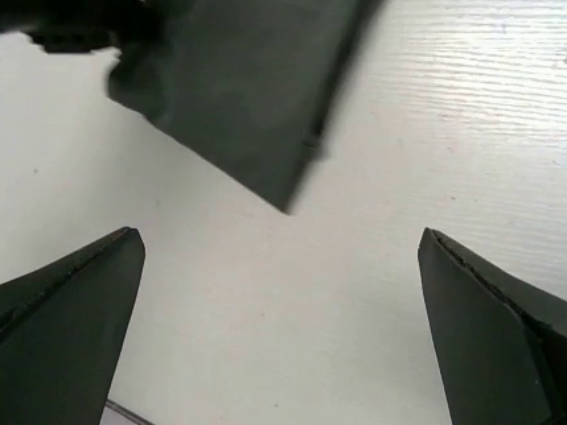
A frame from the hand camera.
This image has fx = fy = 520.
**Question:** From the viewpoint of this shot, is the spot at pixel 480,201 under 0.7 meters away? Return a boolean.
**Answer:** True

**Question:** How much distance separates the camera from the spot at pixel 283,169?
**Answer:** About 0.39 meters.

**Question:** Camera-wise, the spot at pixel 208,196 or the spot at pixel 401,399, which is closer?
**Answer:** The spot at pixel 401,399.

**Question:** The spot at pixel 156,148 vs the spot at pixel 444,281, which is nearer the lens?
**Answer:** The spot at pixel 444,281.

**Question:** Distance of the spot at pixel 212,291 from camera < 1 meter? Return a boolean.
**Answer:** True

